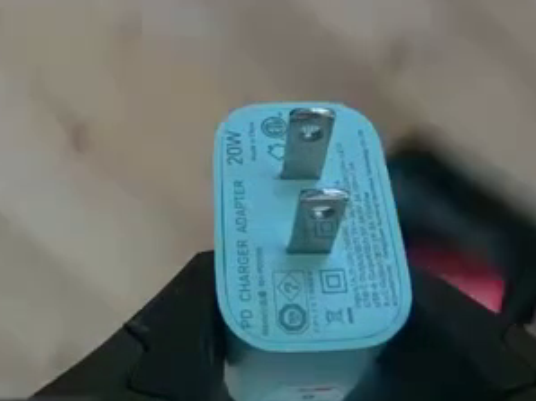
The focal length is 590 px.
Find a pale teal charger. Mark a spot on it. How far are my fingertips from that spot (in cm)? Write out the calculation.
Where the fingertips would meet: pixel (310, 282), depth ≈ 10.9 cm
Pale teal charger: pixel (310, 249), depth ≈ 8.6 cm
Forward = object depth - fingertip depth = 8.6 - 10.9 = -2.3 cm
Right of the fingertips ≈ -0.2 cm
Down from the fingertips ≈ -0.9 cm
Distance = √(forward² + right² + down²) = √((-2.3)² + (-0.2)² + (-0.9)²) = 2.5 cm
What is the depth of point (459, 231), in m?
0.22
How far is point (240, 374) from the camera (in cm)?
9.4
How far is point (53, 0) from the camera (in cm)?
20.6
